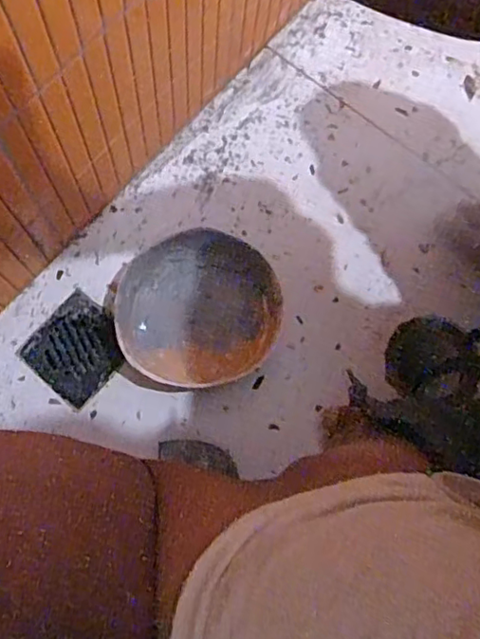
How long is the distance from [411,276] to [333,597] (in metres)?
0.604

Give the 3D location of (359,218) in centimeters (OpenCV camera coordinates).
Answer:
(15.4, -13.3, 77.6)

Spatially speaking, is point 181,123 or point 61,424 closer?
point 61,424

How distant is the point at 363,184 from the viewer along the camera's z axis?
0.785 meters

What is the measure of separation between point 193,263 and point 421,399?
1.053ft

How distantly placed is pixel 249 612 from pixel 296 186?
637 mm

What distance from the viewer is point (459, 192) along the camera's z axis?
0.784 metres

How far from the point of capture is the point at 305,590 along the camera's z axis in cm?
21.1

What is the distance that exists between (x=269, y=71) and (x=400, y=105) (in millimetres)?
186

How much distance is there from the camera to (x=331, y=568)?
21.2 centimetres

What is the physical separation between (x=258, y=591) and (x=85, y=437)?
0.513 meters

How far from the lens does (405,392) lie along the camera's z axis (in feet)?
2.382

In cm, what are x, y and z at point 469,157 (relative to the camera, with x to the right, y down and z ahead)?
(30.3, -21.6, 79.9)

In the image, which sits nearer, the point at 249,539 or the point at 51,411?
the point at 249,539

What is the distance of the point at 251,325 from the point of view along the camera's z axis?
28.98 inches

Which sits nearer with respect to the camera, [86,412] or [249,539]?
[249,539]

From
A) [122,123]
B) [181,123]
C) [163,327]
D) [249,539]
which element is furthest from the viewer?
[181,123]

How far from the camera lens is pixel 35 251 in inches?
27.27

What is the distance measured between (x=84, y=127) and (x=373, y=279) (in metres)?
0.397

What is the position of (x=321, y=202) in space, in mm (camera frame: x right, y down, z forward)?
(106, -155, 777)

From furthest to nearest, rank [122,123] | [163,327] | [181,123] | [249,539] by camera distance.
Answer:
[181,123] → [163,327] → [122,123] → [249,539]

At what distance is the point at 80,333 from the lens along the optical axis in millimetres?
722

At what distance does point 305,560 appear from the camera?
21.6 cm
